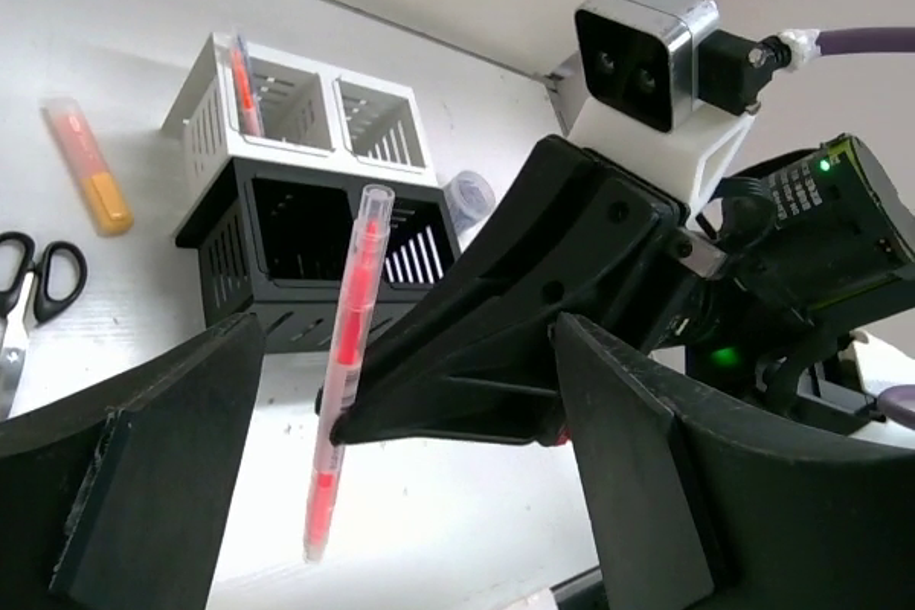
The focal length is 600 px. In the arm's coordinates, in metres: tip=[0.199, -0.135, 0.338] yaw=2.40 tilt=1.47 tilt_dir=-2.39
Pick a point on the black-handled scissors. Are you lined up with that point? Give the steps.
Black-handled scissors: pixel (11, 304)
Going straight down, the gripper lands at: (345, 365)
Offset right in the picture ≈ -0.097 m
Offset up in the picture ≈ 0.120 m
Picture right, in the arm's axes = (cos(yaw), sin(yaw)) = (cos(2.40), sin(2.40)) = (-0.737, 0.675)
Picture up, in the arm's axes = (-sin(yaw), cos(yaw)) = (-0.675, -0.737)
Move = offset right · picture right + offset up · picture up = -0.097 · (-0.737, 0.675) + 0.120 · (-0.675, -0.737) = (-0.010, -0.154) m
New position = tip + move = (0.199, -0.135) + (-0.010, -0.154) = (0.189, -0.289) m
Length of the move = √((-0.010)² + (-0.154)²) = 0.154 m
Lined up (within 0.02 m)? 0.154 ≥ 0.02, so no
